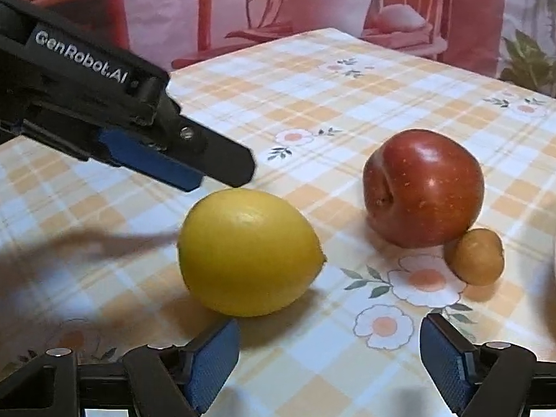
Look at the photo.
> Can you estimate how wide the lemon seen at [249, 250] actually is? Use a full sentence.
The lemon seen at [249, 250] is approximately 5.9cm in width.
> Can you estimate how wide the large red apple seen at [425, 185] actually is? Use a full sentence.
The large red apple seen at [425, 185] is approximately 6.2cm in width.
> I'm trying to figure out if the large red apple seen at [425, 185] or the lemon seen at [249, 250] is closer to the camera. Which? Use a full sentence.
Between the large red apple seen at [425, 185] and the lemon seen at [249, 250], the one closer to the camera is the lemon.
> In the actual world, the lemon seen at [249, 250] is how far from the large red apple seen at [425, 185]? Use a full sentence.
The 3D distance between the lemon seen at [249, 250] and the large red apple seen at [425, 185] comes to 8.5cm.
